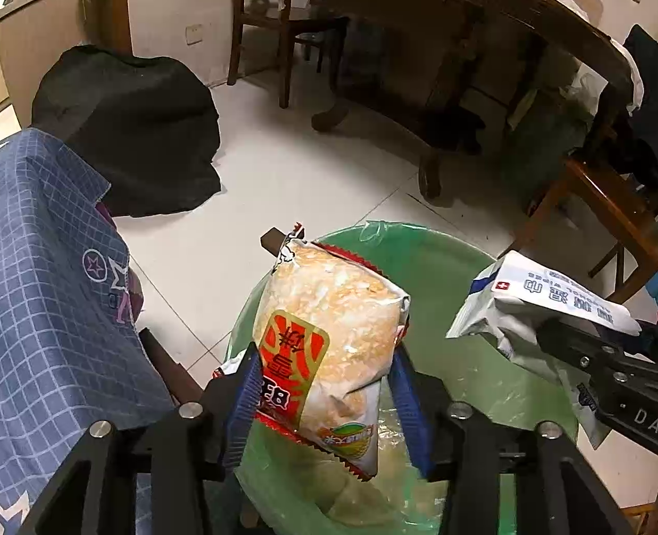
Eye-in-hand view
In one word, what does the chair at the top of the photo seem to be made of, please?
Wood
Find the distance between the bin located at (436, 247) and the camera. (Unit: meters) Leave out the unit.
0.230
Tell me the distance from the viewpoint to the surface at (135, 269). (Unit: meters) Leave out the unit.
0.728
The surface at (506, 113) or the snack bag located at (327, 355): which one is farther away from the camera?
surface at (506, 113)
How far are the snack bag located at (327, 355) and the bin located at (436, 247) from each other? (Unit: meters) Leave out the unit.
0.161
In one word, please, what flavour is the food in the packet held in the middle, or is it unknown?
Unknown
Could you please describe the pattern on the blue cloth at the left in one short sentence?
It has a grid of pale lines, with some star designs.
